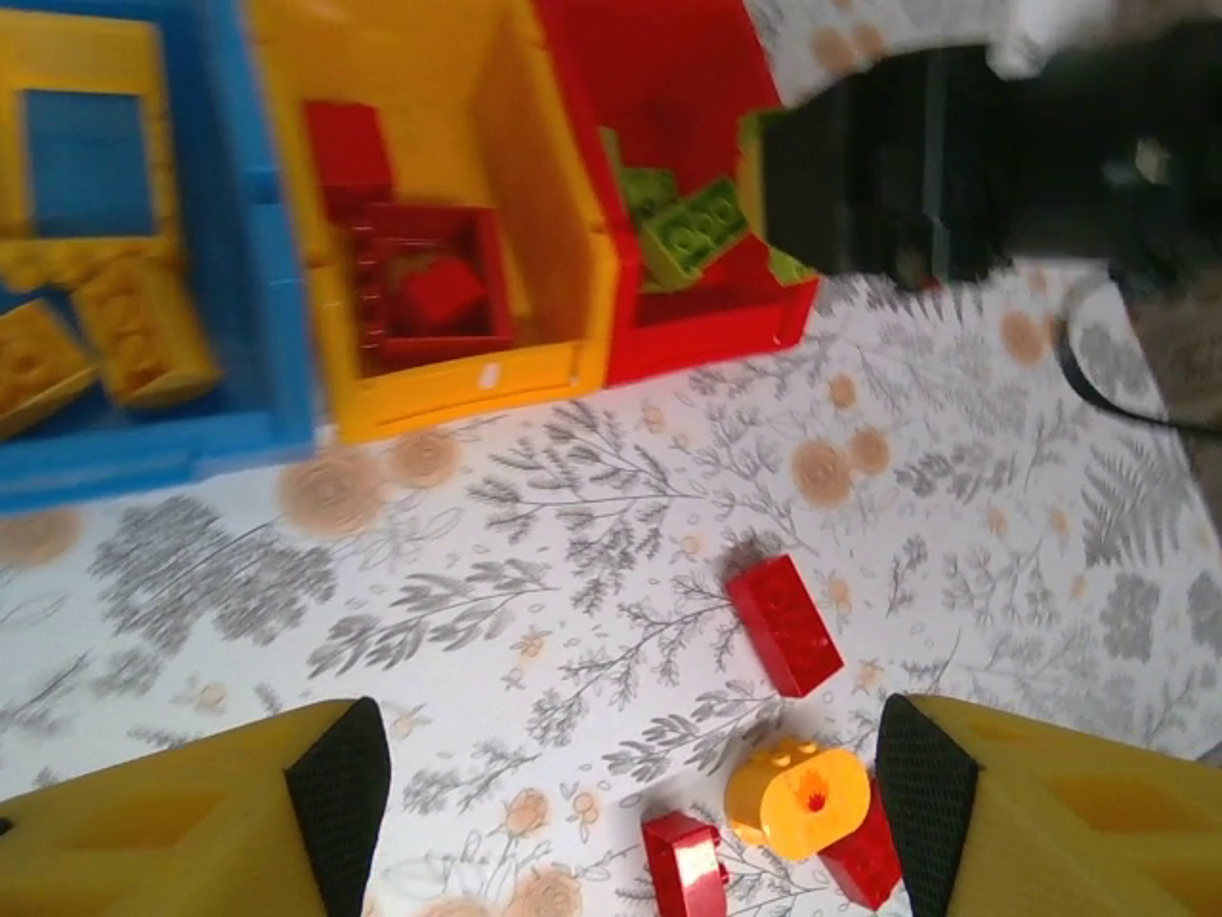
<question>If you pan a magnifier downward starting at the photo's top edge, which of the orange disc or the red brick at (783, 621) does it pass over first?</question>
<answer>the red brick</answer>
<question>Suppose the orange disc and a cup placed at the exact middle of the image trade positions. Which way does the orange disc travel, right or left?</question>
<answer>left</answer>
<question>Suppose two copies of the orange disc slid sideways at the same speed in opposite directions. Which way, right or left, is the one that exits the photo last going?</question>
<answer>left</answer>
